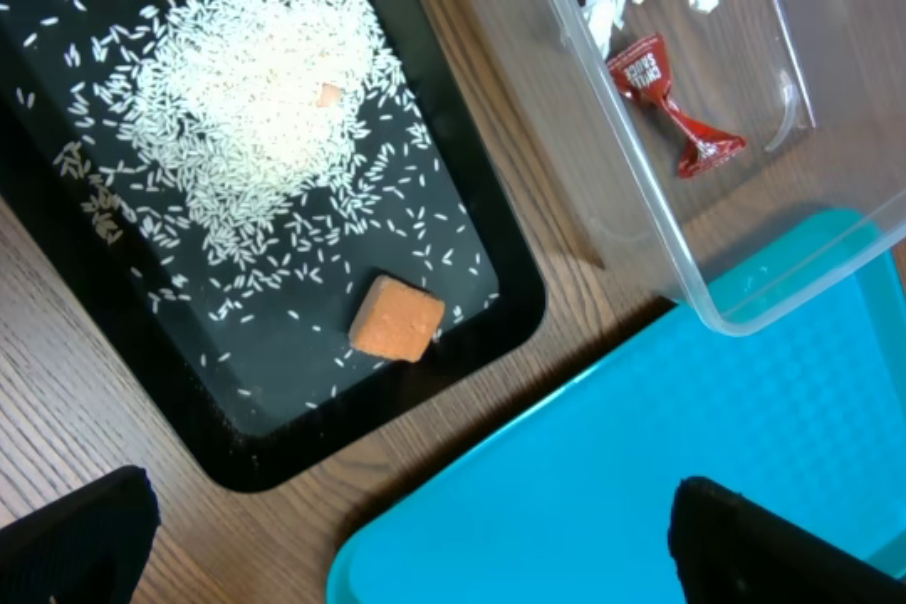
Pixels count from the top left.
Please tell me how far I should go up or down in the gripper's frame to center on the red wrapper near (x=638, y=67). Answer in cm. Up: 5.9 cm
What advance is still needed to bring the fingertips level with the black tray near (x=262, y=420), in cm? 16.4 cm
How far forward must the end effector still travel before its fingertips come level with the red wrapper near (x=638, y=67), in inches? 9.1 in
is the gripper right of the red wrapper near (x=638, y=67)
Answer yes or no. No
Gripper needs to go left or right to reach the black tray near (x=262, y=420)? Left
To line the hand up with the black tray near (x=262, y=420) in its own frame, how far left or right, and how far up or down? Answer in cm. Left: 8.1 cm, down: 11.3 cm
